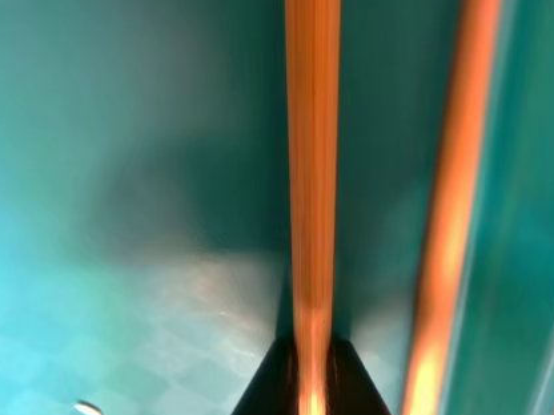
**Using depth, how far is pixel <260, 131> from pixel <338, 355>? A rough figure will do.**
approximately 5 centimetres

**Find the depth of pixel <155, 131>. A rough figure will do.**
approximately 8 centimetres

**Estimate depth: pixel <108, 11>. A rough figure will do.**
approximately 7 centimetres

